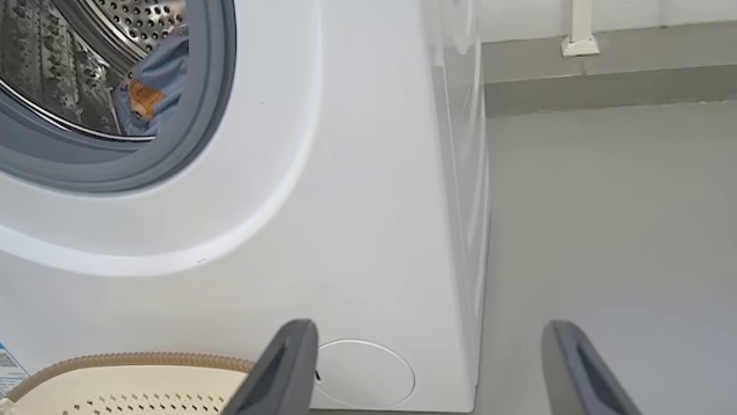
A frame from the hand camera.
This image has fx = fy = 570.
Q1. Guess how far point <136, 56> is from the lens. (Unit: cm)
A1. That's 71.5 cm.

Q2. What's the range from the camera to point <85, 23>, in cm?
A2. It's 69.2 cm away.

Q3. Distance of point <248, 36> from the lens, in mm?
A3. Roughly 384 mm.

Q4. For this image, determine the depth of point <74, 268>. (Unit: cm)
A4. Its depth is about 52.1 cm.

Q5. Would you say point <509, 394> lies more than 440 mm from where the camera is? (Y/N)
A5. Y

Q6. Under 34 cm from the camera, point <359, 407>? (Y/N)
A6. N

